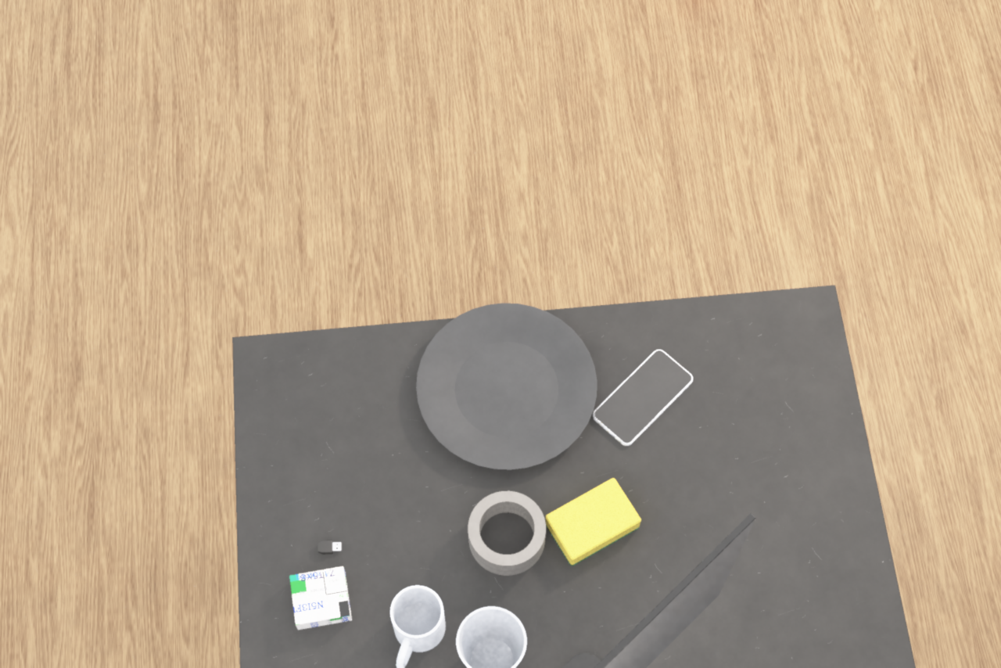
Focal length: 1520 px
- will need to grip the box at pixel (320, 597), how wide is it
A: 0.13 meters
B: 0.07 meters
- B
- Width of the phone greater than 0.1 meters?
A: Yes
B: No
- B
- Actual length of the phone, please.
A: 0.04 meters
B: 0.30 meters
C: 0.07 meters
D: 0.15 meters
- D
